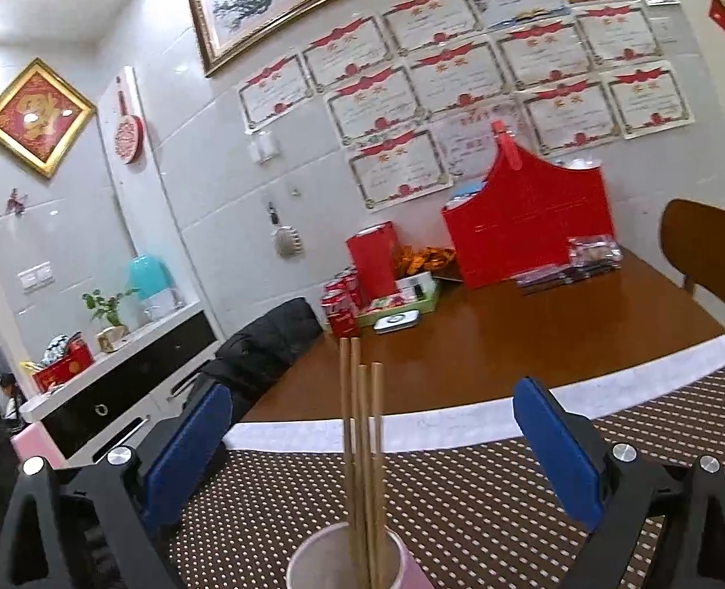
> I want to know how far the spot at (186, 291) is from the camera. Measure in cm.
144.0 cm.
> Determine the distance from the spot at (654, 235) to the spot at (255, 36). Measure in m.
Approximately 1.453 m.
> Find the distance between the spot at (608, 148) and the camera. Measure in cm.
The depth is 76.5 cm.
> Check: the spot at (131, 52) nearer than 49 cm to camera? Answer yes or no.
No.
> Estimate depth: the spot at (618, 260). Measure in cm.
Maybe 63.2 cm.
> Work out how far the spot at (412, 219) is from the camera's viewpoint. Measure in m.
The spot at (412, 219) sits about 1.043 m away.
